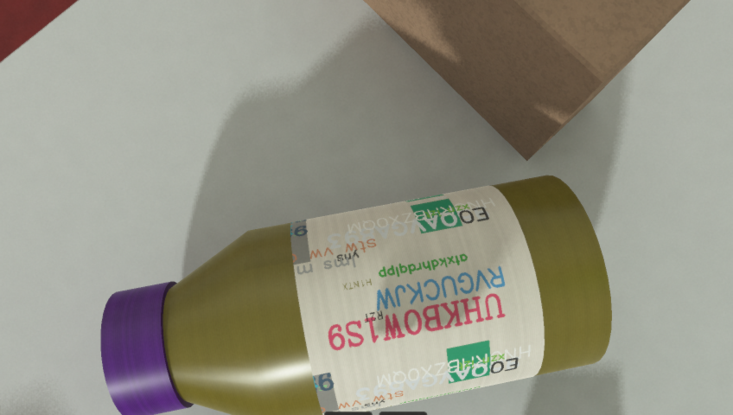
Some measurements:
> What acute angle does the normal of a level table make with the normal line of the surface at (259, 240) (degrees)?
51
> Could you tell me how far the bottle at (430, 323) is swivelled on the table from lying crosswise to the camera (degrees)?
11
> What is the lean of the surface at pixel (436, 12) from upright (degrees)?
0
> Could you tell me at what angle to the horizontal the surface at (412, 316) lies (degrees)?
12
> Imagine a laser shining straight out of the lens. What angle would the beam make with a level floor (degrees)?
77
